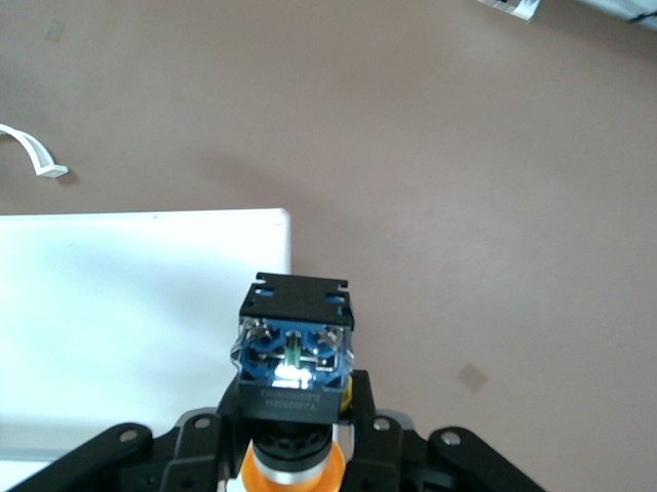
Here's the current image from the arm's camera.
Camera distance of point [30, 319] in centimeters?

Point [30, 319] lies at roughly 32.0 cm from the camera.

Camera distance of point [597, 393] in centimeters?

Point [597, 393] lies at roughly 44.9 cm from the camera.

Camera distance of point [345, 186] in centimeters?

Point [345, 186] lies at roughly 48.7 cm from the camera.

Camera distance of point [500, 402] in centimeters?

Point [500, 402] lies at roughly 45.9 cm from the camera.

